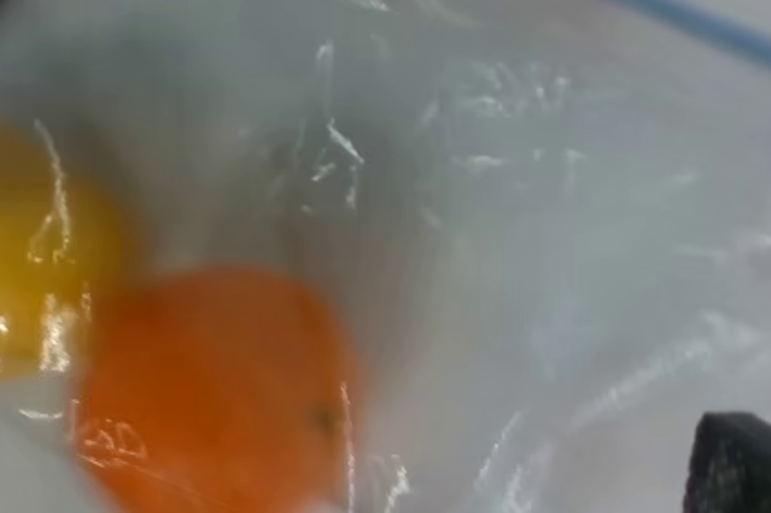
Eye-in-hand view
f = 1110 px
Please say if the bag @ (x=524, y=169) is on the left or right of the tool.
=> Right
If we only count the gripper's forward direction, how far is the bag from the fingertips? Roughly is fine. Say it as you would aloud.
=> Nineteen centimetres
